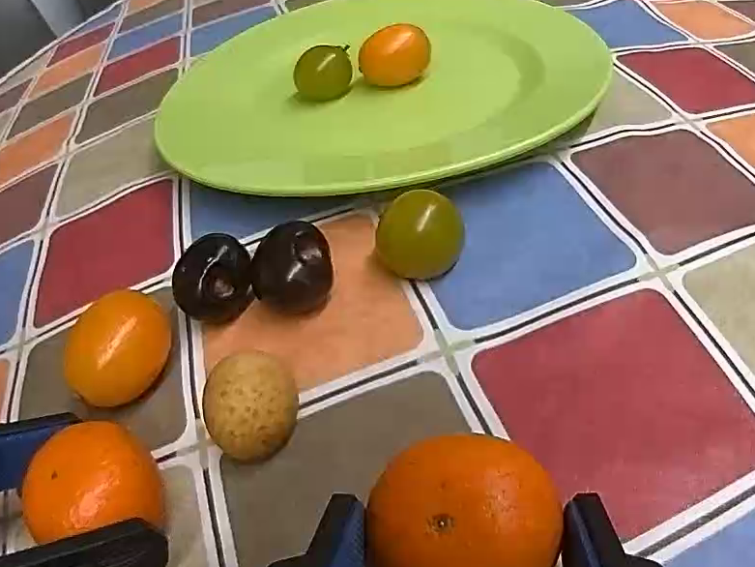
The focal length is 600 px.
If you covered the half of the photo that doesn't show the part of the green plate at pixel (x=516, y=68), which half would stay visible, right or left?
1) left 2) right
2) right
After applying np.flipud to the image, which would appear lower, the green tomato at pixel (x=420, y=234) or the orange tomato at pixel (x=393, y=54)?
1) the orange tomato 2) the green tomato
1) the orange tomato
